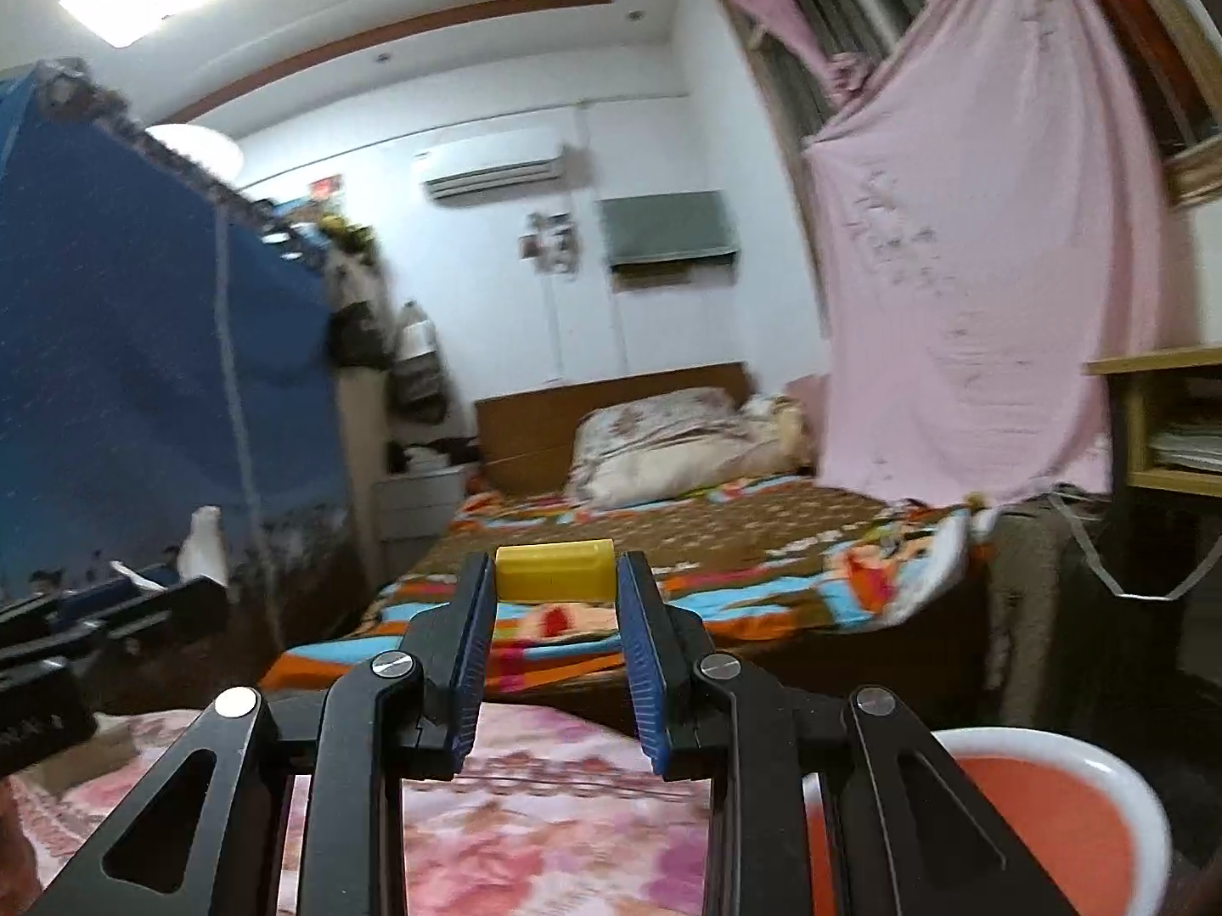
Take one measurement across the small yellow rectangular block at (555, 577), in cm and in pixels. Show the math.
True size ≈ 1.5 cm
Edges: (555, 543), (555, 603)
Size in pixels = 603 - 543 = 60 px
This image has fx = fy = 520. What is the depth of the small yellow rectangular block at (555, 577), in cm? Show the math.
Distance = focal length × true size / size in pixels = 520 × 1.5 / 60 = 13.0 cm
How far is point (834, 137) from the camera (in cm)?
136.8
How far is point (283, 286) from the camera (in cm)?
158.4
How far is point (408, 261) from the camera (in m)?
2.744
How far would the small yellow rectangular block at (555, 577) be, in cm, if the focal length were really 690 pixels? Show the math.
Distance = focal length × true size / size in pixels = 690 × 1.5 / 60 = 17.2 cm
